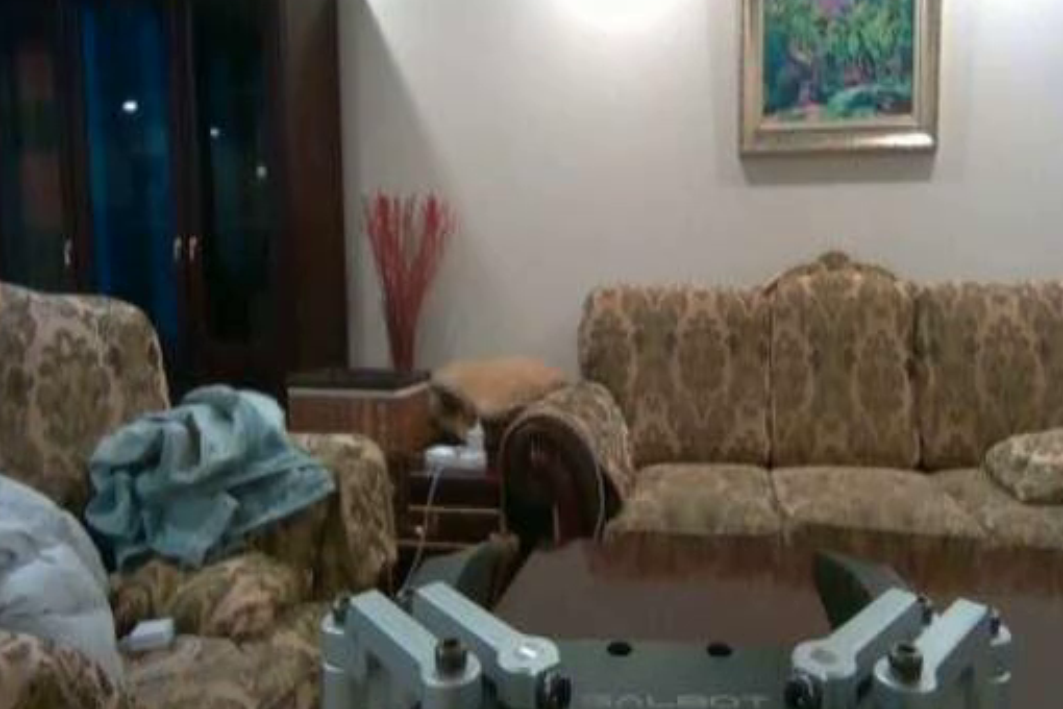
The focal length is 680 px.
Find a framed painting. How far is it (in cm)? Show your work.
Position in the image: (841, 11)
Opposite edges: (743, 42), (938, 42)
Size in the image = 938 - 743 = 195 px
Real size: about 80.9 cm
Depth = focal length * real size / size in the image = 680 * 80.9 / 195 = 282.1 cm
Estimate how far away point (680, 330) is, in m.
2.71
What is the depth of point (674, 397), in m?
2.67
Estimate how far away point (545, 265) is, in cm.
310.2
